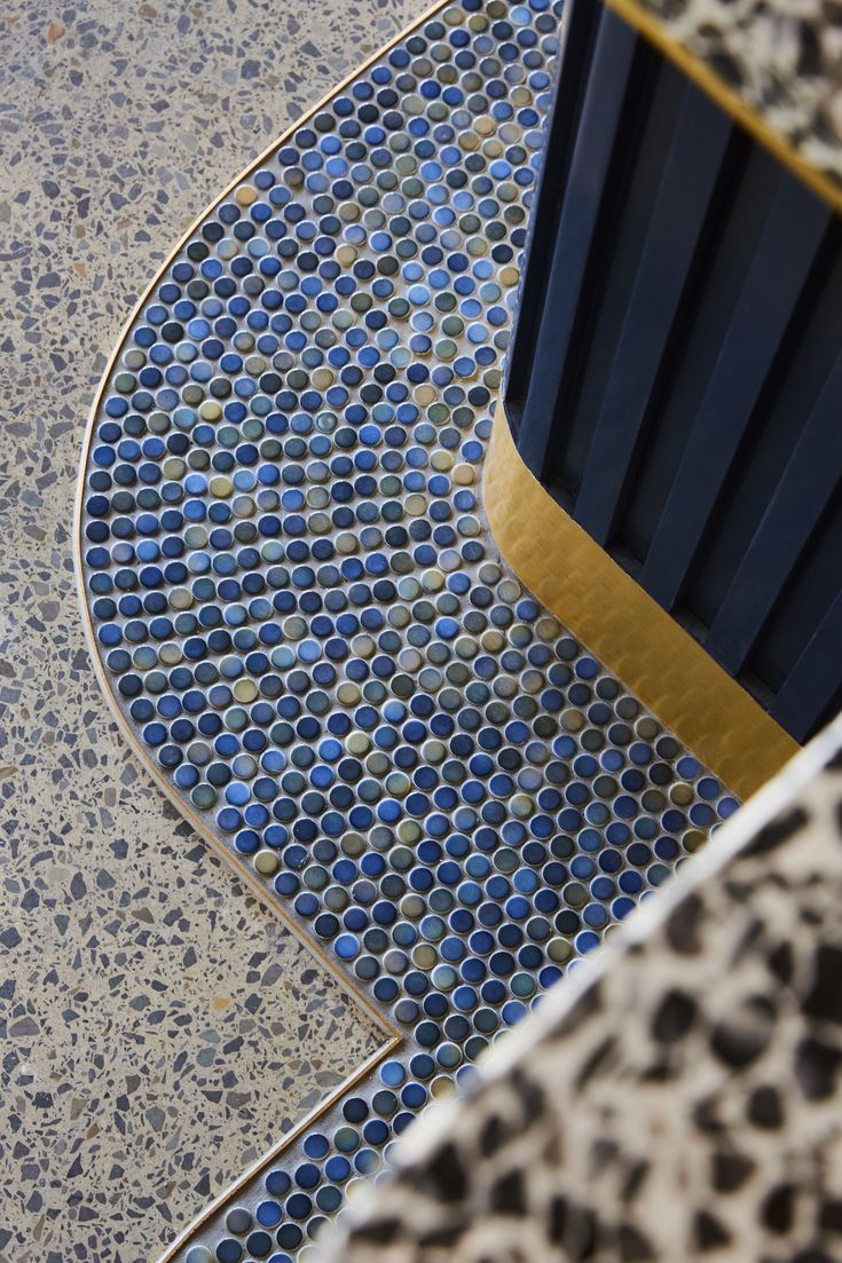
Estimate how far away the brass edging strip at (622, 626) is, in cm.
83.5
